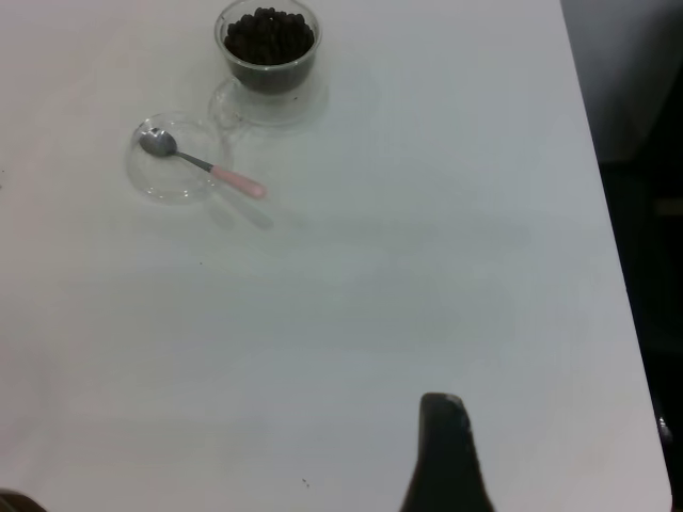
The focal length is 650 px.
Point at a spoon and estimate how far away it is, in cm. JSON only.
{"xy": [157, 141], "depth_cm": 55.3}
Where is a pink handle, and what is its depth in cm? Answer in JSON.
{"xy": [236, 180], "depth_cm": 54.1}
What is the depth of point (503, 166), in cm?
56.1
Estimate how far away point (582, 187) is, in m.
0.554
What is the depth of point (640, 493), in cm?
43.7
